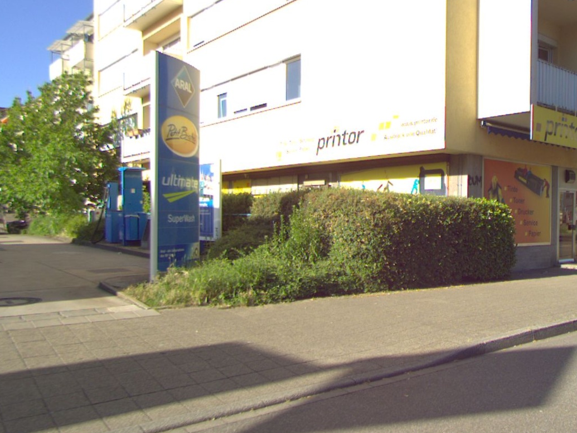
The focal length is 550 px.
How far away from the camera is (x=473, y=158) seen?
13.0m

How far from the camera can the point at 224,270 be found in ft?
29.6

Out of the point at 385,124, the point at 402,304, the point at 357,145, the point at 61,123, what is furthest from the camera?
the point at 61,123

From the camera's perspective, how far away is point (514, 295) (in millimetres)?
9224

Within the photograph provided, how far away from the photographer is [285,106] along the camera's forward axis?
17.4m

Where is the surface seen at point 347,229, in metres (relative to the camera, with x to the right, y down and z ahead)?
(1.08, 0.22, 9.95)

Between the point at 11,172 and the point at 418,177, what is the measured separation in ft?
59.1

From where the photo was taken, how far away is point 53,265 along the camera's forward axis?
13376 millimetres

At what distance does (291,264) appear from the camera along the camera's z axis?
10101 millimetres

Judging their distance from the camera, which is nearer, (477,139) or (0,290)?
(0,290)

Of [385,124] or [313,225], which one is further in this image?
[385,124]

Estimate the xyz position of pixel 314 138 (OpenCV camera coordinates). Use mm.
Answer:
(785, -2160, 16104)

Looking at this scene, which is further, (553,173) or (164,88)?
(553,173)

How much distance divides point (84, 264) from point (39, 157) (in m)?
13.9

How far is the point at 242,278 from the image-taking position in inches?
350

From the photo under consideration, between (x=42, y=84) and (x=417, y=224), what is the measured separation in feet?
75.5

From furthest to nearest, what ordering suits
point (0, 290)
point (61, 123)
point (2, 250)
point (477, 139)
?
point (61, 123) → point (2, 250) → point (477, 139) → point (0, 290)

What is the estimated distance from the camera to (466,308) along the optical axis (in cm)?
814

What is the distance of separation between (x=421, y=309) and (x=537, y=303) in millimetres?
2132

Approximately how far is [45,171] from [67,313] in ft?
59.0

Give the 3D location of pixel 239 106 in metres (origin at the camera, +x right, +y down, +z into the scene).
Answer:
(-1.65, -3.72, 20.11)

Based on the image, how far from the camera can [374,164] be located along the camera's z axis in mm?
15501

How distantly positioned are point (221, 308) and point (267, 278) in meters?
1.29
